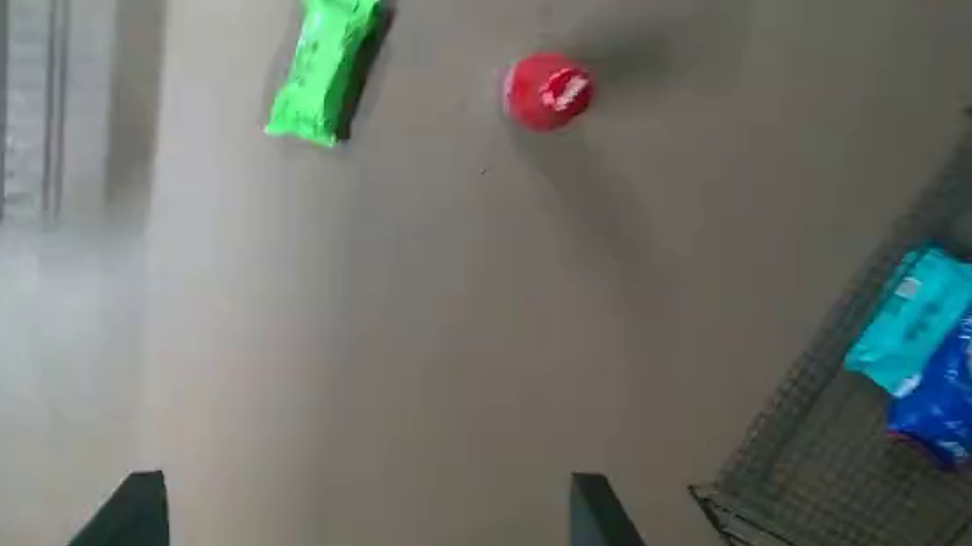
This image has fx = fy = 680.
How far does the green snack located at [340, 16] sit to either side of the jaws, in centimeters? 4.6 centimeters left
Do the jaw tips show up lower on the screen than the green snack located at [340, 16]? yes
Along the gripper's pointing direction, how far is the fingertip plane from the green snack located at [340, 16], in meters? 0.379 meters
